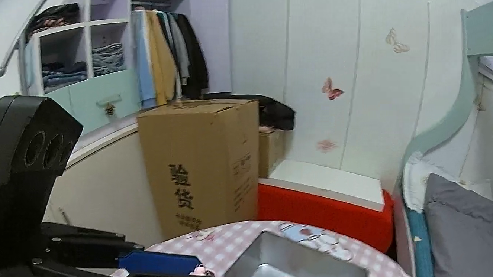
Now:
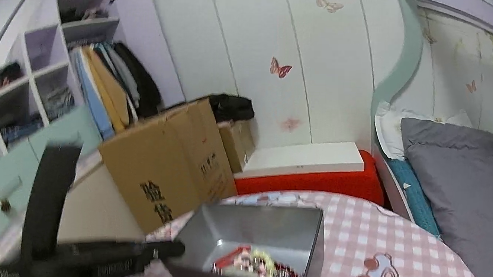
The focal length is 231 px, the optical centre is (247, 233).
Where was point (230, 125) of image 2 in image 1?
[270, 131]
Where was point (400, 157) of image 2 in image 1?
[419, 209]
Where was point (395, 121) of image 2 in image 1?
[423, 174]
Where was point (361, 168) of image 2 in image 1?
[380, 209]
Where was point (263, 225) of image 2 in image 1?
[312, 266]
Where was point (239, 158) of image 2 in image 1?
[269, 164]
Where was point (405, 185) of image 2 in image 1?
[416, 238]
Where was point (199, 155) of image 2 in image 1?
[237, 154]
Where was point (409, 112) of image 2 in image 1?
[439, 168]
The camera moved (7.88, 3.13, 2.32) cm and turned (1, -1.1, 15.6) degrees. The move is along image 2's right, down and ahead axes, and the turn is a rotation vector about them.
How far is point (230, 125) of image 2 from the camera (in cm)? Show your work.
Match in image 1: (270, 131)
Lens distortion: too large to triangulate
Depth by eye ≈ 103.8 cm
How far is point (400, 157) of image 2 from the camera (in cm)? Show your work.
Match in image 1: (419, 209)
Lens distortion: too large to triangulate
Depth by eye ≈ 85.5 cm
